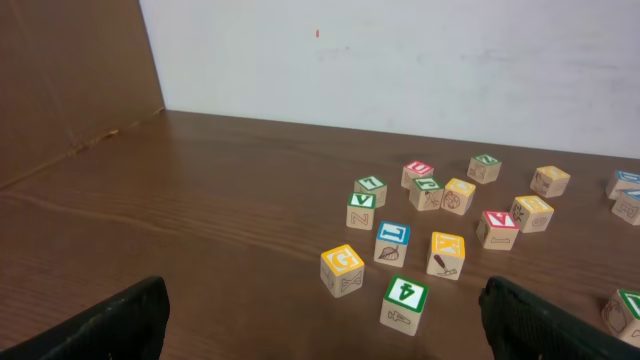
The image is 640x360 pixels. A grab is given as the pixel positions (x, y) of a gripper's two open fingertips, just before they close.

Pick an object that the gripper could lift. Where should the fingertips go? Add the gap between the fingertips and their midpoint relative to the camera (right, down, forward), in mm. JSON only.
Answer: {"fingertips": [[310, 275], [372, 274]], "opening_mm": 59, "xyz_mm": [18, 90, 306]}

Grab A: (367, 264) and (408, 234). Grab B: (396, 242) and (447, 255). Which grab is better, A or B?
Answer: A

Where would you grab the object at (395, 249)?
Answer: [[366, 244], [416, 255]]

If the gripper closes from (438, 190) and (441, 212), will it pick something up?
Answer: Yes

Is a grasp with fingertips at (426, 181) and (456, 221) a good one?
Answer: No

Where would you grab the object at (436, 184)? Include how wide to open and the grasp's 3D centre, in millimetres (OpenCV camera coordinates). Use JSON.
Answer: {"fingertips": [[406, 200], [475, 200]], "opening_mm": 88, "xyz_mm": [150, 26, 411]}

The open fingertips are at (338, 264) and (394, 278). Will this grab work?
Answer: No

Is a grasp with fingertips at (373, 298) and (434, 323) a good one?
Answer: Yes

